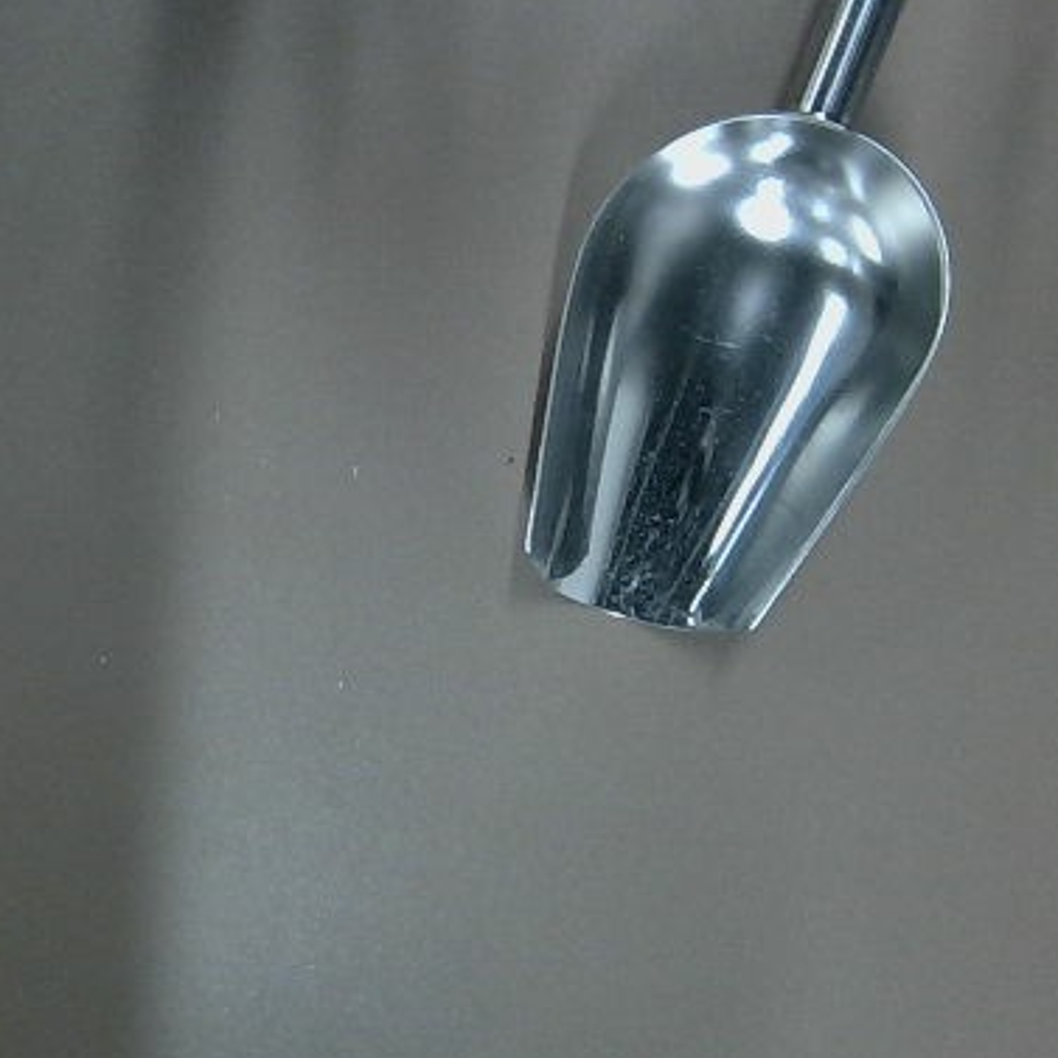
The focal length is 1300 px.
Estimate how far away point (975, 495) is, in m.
0.386
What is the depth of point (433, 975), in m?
0.394
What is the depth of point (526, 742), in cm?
38.9
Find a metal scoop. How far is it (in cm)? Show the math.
Pixel: (759, 293)
Edges: (693, 133), (946, 288)
Size in the image = sqrt((946 - 693)^2 + (288 - 133)^2) = 297 px
Real size: about 7.7 cm
Depth = focal length * real size / size in the image = 1300 * 7.7 / 297 = 33.7 cm
